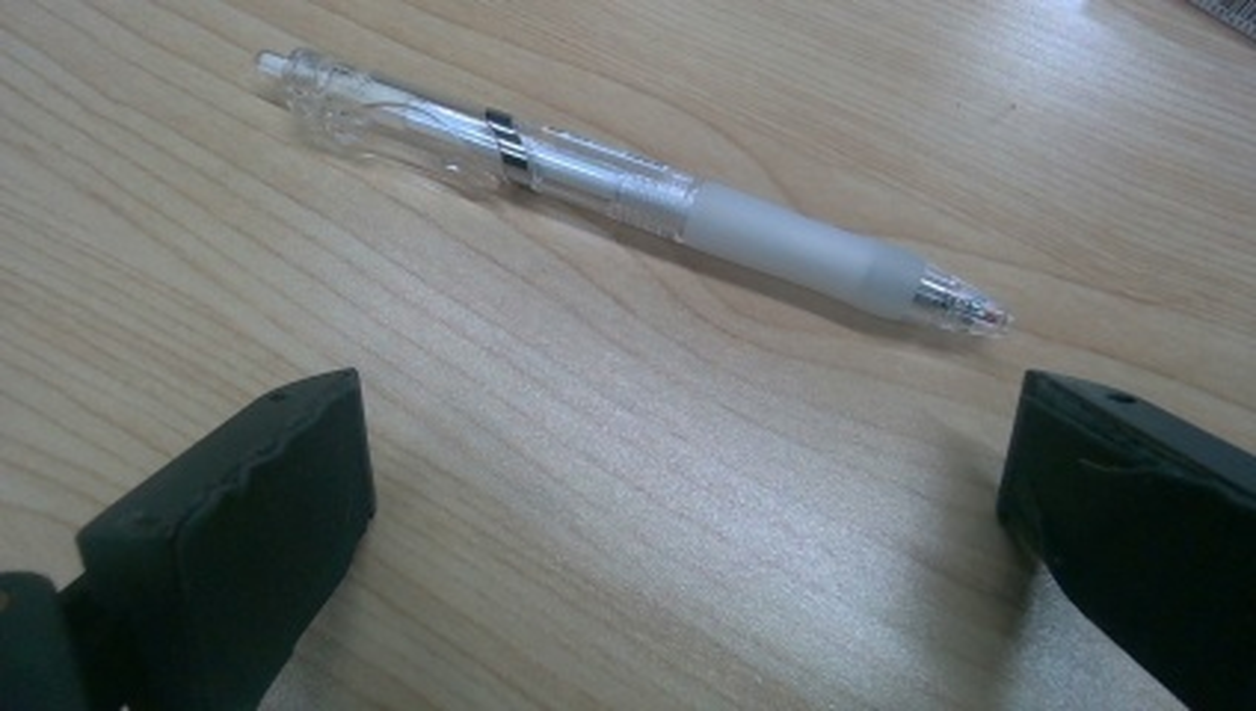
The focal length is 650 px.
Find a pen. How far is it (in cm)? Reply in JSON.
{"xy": [623, 185], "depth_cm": 11.4}
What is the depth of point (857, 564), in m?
0.093
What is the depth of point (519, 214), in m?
0.121
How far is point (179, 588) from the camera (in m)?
0.052
